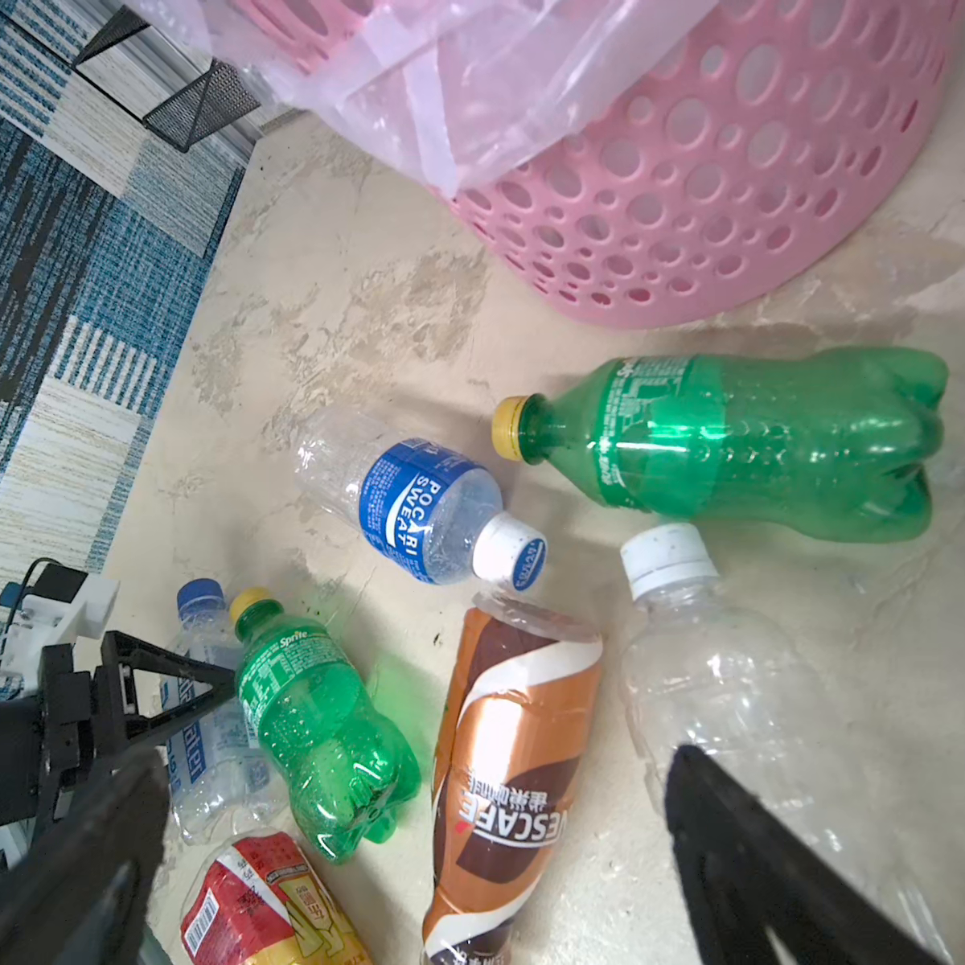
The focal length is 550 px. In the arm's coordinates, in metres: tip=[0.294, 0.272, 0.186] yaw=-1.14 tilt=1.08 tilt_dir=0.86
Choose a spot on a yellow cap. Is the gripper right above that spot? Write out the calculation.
Yellow cap: at (507, 416)
Spot straight below the gripper: (669, 773)
Offset right in the picture ≈ -0.032 m
Offset up in the picture ≈ 0.143 m
Picture right, in the arm's axes = (cos(yaw), sin(yaw)) = (cos(-1.14), sin(-1.14)) = (0.418, -0.909)
Picture up, in the arm's axes = (-sin(yaw), cos(yaw)) = (0.909, 0.418)
Move = offset right × picture right + offset up × picture up = -0.032 × (0.418, -0.909) + 0.143 × (0.909, 0.418) = (0.117, 0.089) m
Target = tip + move = (0.294, 0.272) + (0.117, 0.089) = (0.411, 0.361) m
Length of the move = √(0.117² + 0.089²) = 0.147 m
Lined up (within 0.02 m)? 0.147 ≥ 0.02, so no
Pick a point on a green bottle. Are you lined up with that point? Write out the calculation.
Green bottle: at (802, 444)
Spot straight below the gripper: (669, 773)
Offset right in the picture ≈ 0.073 m
Offset up in the picture ≈ 0.090 m
Picture right, in the arm's axes = (cos(yaw), sin(yaw)) = (cos(-1.14), sin(-1.14)) = (0.418, -0.909)
Picture up, in the arm's axes = (-sin(yaw), cos(yaw)) = (0.909, 0.418)
Move = offset right × picture right + offset up × picture up = 0.073 × (0.418, -0.909) + 0.090 × (0.909, 0.418) = (0.112, -0.029) m
Target = tip + move = (0.294, 0.272) + (0.112, -0.029) = (0.406, 0.243) m
Length of the move = √(0.112² + (-0.029)²) = 0.116 m
Lined up (within 0.02 m)? 0.116 ≥ 0.02, so no
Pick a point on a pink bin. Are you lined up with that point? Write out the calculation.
Pink bin: at (758, 145)
Spot straight below the gripper: (669, 773)
Offset right in the picture ≈ 0.087 m
Offset up in the picture ≈ 0.173 m
Picture right, in the arm's axes = (cos(yaw), sin(yaw)) = (cos(-1.14), sin(-1.14)) = (0.418, -0.909)
Picture up, in the arm's axes = (-sin(yaw), cos(yaw)) = (0.909, 0.418)
Move = offset right × picture right + offset up × picture up = 0.087 × (0.418, -0.909) + 0.173 × (0.909, 0.418) = (0.194, -0.007) m
Target = tip + move = (0.294, 0.272) + (0.194, -0.007) = (0.488, 0.265) m
Length of the move = √(0.194² + (-0.007)²) = 0.194 m
Lined up (within 0.02 m)? 0.194 ≥ 0.02, so no
